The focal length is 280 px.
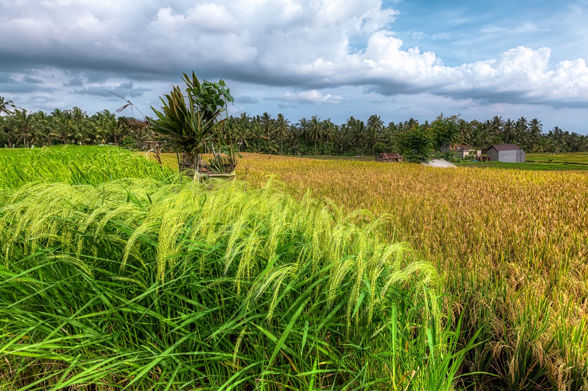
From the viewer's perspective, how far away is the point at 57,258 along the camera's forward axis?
5.05 feet

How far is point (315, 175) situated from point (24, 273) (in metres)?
9.20

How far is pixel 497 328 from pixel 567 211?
429cm

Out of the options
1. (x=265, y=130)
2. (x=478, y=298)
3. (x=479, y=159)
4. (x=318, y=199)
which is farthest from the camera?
(x=265, y=130)

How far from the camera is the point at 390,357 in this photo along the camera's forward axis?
1.41m

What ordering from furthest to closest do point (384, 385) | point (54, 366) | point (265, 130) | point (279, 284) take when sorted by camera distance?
point (265, 130), point (54, 366), point (384, 385), point (279, 284)

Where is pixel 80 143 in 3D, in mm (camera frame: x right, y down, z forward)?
(-41992, -10261, 54812)

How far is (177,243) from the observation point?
169 cm

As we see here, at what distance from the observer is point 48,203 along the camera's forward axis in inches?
73.0

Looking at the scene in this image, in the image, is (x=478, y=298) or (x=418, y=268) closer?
(x=418, y=268)

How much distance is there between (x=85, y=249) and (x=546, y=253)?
4242 millimetres

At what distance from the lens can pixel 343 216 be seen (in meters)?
4.00

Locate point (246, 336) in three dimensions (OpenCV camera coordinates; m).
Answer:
(-0.28, 0.83, 1.63)

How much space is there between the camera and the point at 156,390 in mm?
1484

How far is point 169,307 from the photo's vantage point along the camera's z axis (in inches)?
61.2

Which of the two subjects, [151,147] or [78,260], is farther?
[151,147]

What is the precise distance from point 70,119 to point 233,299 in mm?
77443

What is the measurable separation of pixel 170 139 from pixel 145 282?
16.7 ft

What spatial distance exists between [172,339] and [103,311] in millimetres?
407

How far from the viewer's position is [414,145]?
22.3 m

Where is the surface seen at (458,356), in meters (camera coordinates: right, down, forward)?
(0.96, 0.94, 1.62)

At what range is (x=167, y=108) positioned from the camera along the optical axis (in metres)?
5.70

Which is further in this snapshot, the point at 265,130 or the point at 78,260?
the point at 265,130
